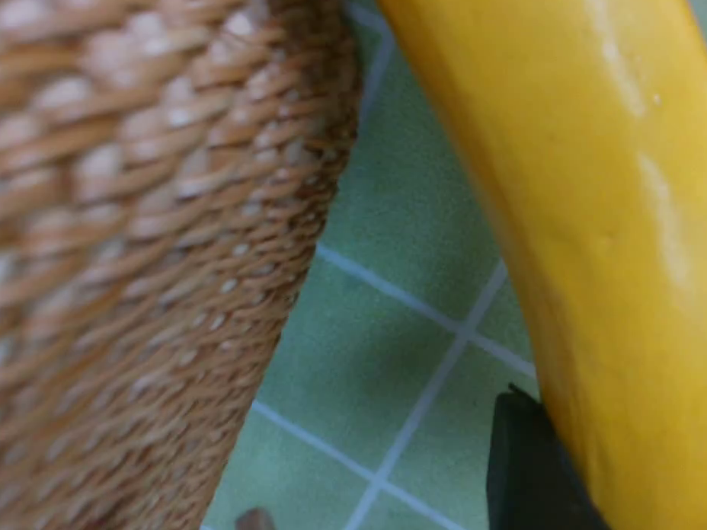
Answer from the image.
Operator: i need the depth for the yellow banana near (621, 217)
In centimetres, please. Return JSON.
Robot: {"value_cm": 7.2}
Operator: I'd like the distance from the camera to the point at (564, 45). In centimetres, please. Return JSON.
Robot: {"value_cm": 6.9}
Operator: Distance, the yellow banana near (621, 217) to the point at (400, 110) in centimetres? Return JSON.
Robot: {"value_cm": 6.3}
Operator: Of the point at (564, 208) and the point at (400, 110), which one is farther from the camera? Return JSON.
Robot: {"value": "point at (400, 110)"}
Operator: What's the range from the camera to the point at (604, 99) in centimetres? Return JSON.
Robot: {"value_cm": 6.9}
